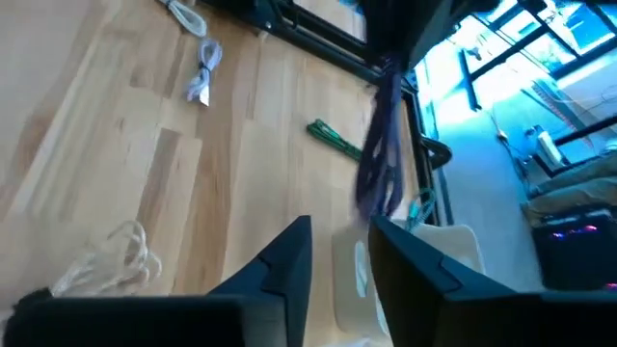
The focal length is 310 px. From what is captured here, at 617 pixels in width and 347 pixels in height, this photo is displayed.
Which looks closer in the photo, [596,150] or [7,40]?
[7,40]

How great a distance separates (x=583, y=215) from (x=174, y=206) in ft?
9.530

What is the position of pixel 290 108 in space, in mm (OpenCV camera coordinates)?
(-35, -94, 451)

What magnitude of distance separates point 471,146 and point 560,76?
2.170m

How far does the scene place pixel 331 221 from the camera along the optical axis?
0.412m

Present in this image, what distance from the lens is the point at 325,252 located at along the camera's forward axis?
1.280ft

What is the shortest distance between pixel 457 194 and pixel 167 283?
7.143 feet

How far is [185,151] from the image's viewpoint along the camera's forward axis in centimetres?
34.2

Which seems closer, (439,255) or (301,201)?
(439,255)

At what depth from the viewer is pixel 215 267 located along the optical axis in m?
0.313

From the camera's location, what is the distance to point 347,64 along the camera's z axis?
55.0 cm

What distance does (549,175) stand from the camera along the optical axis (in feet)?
9.243

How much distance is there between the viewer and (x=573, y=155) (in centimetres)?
307.4

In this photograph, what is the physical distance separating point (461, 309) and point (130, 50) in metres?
0.415

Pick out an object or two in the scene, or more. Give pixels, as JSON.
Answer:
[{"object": "green cable", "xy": [332, 138]}]

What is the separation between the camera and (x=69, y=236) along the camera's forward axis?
259mm

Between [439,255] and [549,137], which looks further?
[549,137]

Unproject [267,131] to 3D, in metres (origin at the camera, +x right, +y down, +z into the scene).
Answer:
(-0.062, -0.055, 0.413)
